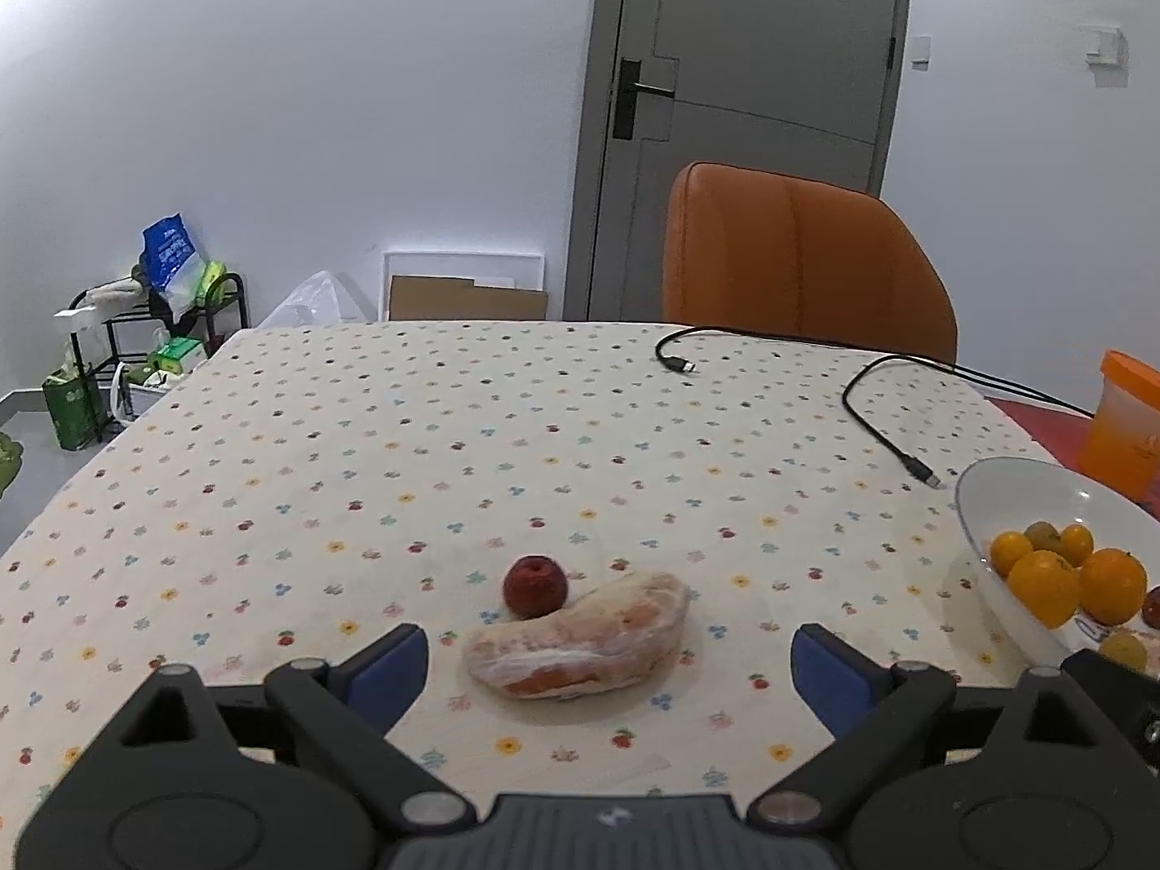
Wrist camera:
the peeled pomelo segment @ (578, 651) maximum length ... 7.8 cm.
front-most of the door @ (750, 64), the peeled pomelo segment @ (578, 651) ... The peeled pomelo segment.
est. distance the tablecloth @ (374, 465) to the peeled pomelo segment @ (578, 651) ... 17.2 cm.
far object the dark red jujube @ (534, 587) vs the tablecloth @ (374, 465) ... The tablecloth.
